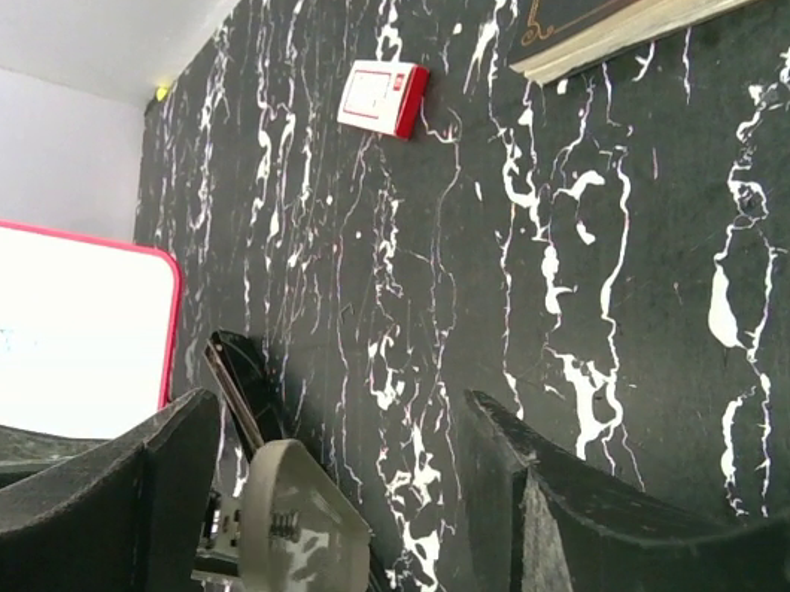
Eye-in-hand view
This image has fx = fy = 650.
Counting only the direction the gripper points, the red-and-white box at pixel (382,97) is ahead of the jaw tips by 25.4 cm.
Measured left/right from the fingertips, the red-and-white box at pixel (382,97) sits 1.9 cm right.
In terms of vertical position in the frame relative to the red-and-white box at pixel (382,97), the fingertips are further down.
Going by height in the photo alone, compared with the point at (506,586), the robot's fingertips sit higher.
